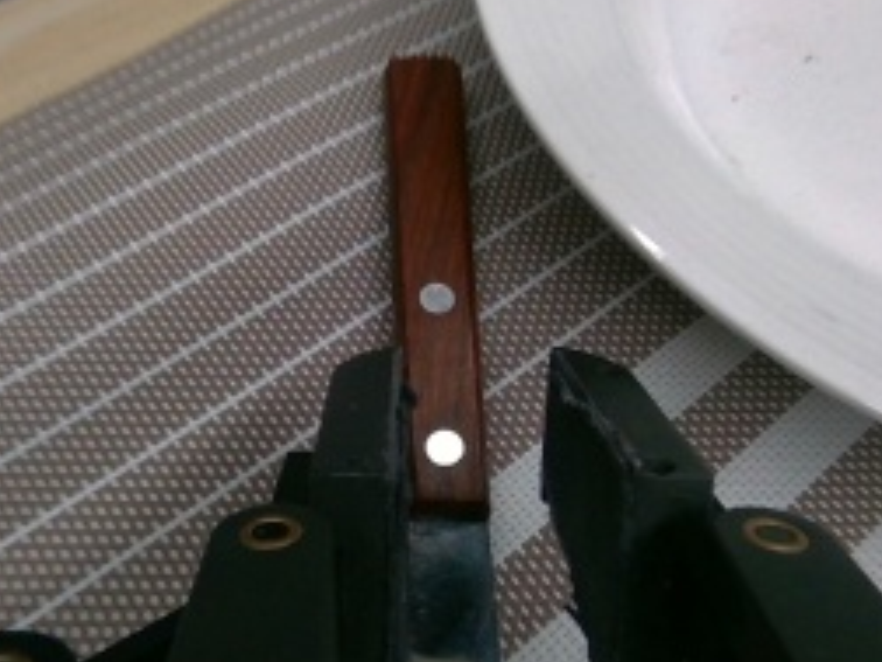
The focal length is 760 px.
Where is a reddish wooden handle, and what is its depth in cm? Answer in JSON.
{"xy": [439, 334], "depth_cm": 12.8}
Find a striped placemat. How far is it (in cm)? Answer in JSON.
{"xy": [19, 341], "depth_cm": 13.4}
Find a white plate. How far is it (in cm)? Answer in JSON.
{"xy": [845, 117], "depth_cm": 16.2}
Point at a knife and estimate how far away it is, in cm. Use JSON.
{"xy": [453, 653], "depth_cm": 10.8}
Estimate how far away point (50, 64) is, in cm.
19.1
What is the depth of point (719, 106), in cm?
15.8
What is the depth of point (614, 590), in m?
0.076
